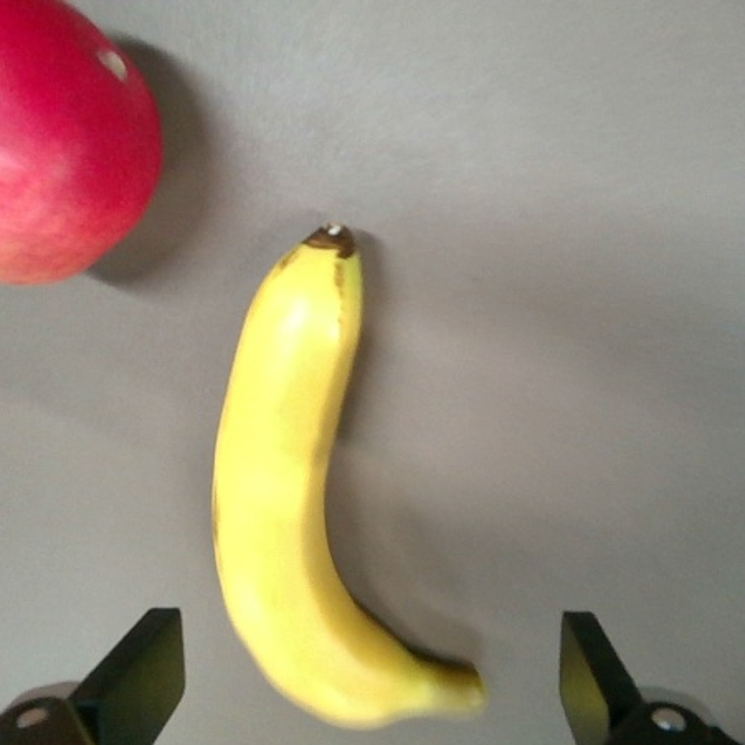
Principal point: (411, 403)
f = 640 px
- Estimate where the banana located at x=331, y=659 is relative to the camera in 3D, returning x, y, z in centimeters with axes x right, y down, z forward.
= (-2.9, 9.3, 23.1)
